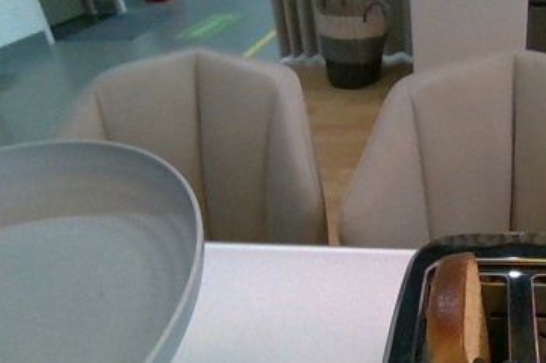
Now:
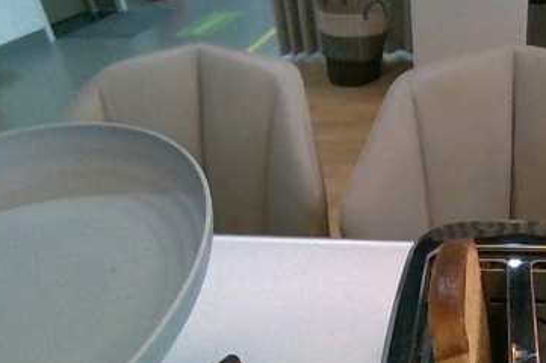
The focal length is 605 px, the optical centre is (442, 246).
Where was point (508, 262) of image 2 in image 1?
[509, 276]
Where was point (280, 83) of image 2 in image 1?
[278, 88]
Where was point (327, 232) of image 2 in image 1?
[326, 237]
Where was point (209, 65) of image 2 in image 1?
[206, 71]
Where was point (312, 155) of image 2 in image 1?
[310, 161]
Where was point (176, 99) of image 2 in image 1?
[173, 104]
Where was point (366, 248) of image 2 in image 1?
[365, 256]
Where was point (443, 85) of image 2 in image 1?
[443, 90]
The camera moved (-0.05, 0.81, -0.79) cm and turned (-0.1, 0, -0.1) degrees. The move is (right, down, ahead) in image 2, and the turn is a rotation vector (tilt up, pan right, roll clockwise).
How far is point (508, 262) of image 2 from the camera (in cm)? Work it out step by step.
Match in image 1: (509, 276)
Lens distortion: small
With the camera's turn undone = (509, 276) rotated by (0.1, 0, 0.1) degrees = (509, 275)
Parallax in y = 275 - 262 = 13 px
Pixels from centre = 275 - 246 = 29 px
Depth = (focal length * move down - pixels from centre * move ahead) / parallax = (605 * 0.81 - 29 * (-0.79)) / 13 = (490.05 - (-22.91)) / 13 = 512.96 / 13 = 39.5 cm
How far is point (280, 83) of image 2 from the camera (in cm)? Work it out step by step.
Match in image 1: (278, 88)
Lens distortion: small
With the camera's turn undone = (278, 88) rotated by (0.1, 0, 0.1) degrees = (278, 87)
Parallax in y = 87 - 83 = 4 px, too small to triangulate
Depth: about 91.1 cm
